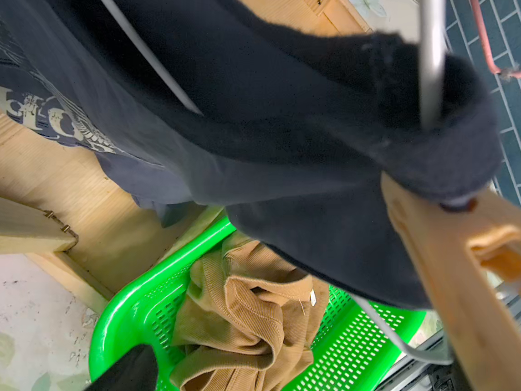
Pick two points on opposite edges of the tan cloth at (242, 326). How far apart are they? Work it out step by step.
Actual size ≈ 17.0 cm
Opposite edges: (183, 303), (312, 354)
Apparent size = √((312 - 183)² + (354 - 303)²) = 139 px
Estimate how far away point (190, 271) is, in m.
0.358
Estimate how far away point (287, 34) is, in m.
0.081
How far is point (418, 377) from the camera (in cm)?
52.4
